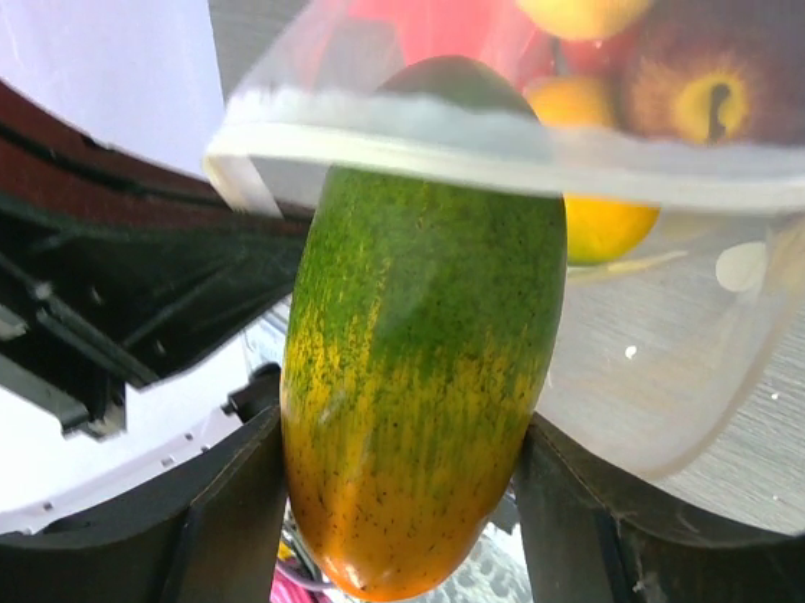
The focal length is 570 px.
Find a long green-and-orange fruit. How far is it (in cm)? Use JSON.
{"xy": [425, 313], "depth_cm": 10.1}
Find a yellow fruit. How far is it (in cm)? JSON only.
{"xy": [605, 226], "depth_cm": 21.6}
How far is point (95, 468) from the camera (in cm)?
72.7
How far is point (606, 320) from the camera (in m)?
0.346
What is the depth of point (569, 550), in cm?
8.8
